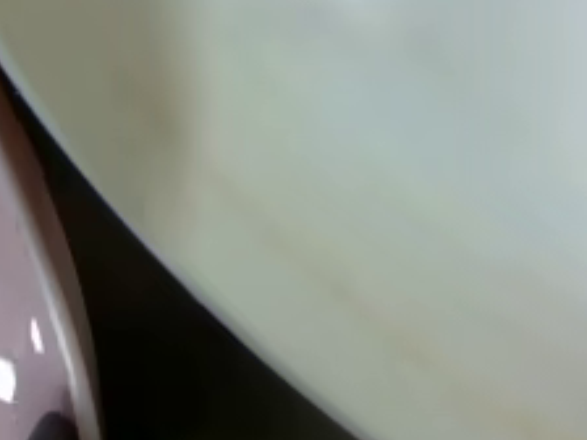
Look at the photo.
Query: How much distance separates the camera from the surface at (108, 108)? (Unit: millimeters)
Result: The surface at (108, 108) appears at a camera distance of 75 mm.
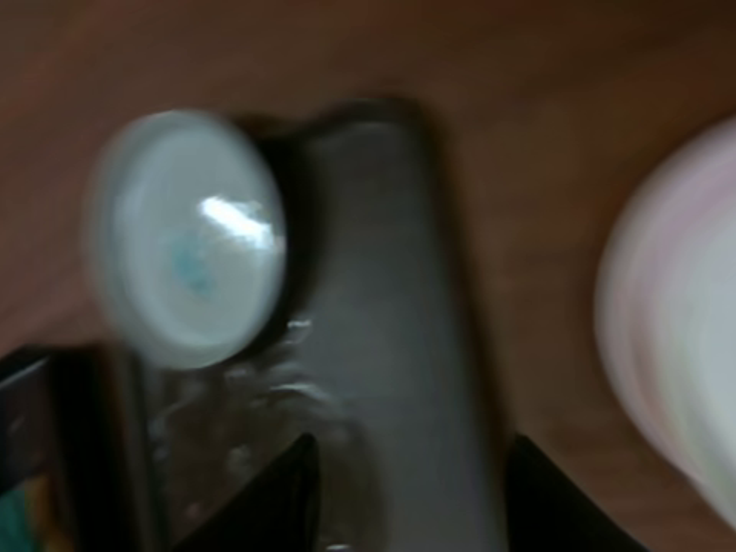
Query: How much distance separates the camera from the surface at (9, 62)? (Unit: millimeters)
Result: The surface at (9, 62) appears at a camera distance of 552 mm.
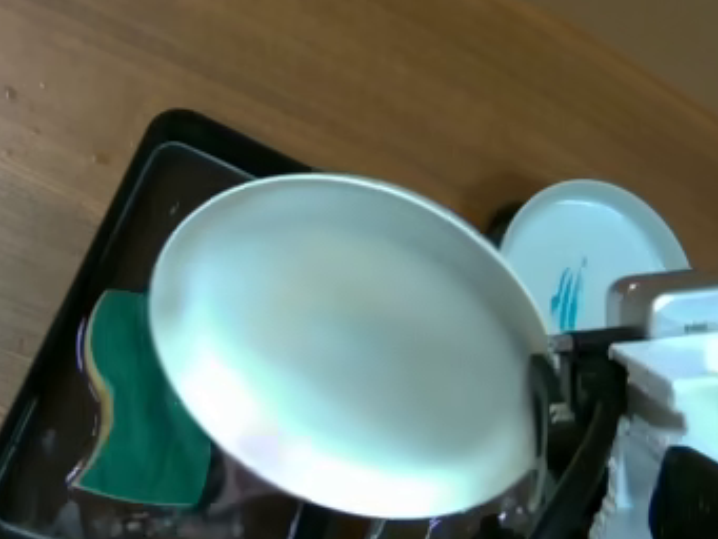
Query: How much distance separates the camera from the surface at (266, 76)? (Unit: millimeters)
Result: The surface at (266, 76) appears at a camera distance of 505 mm.
